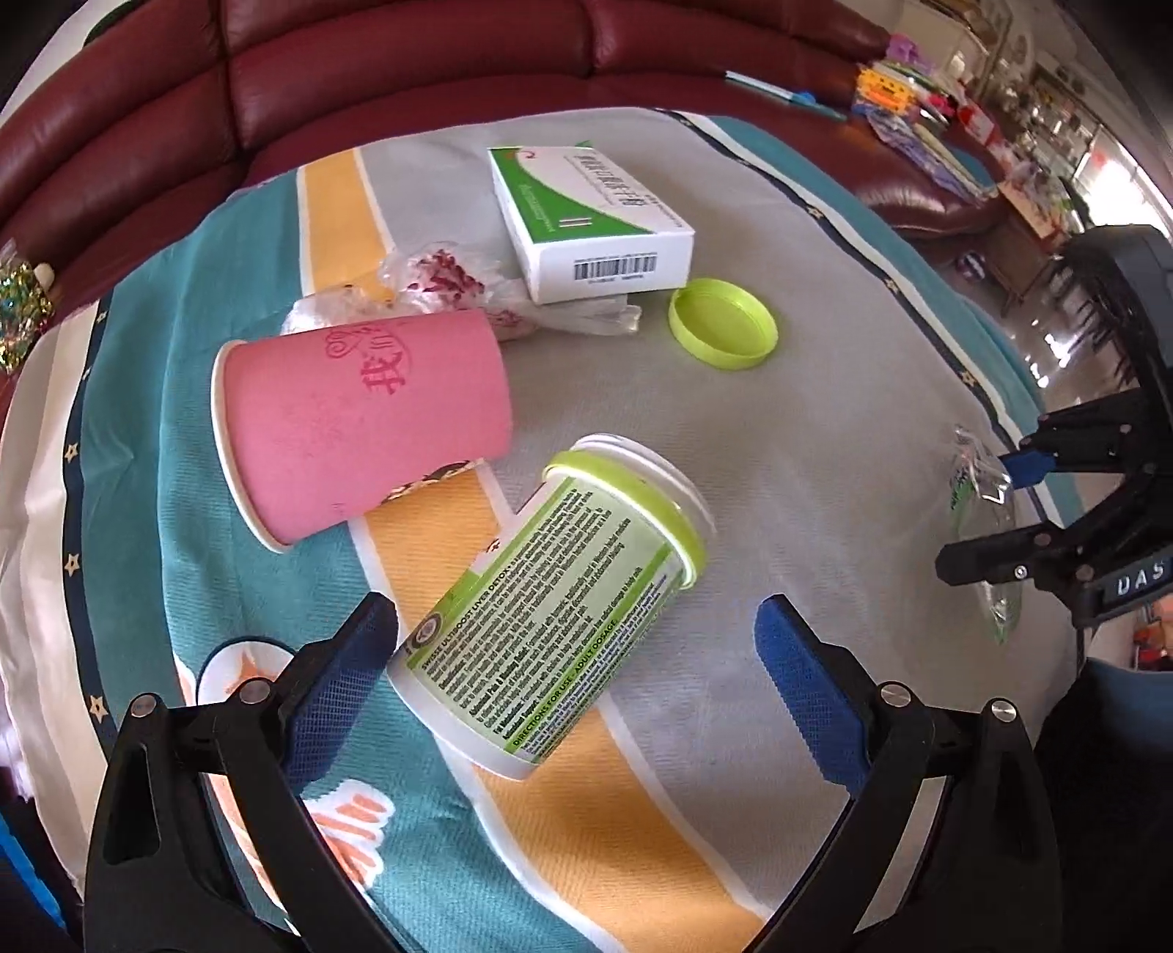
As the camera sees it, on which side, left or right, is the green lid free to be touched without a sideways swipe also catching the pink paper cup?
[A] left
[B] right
B
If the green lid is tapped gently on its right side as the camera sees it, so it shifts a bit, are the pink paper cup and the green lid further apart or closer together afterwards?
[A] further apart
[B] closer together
B
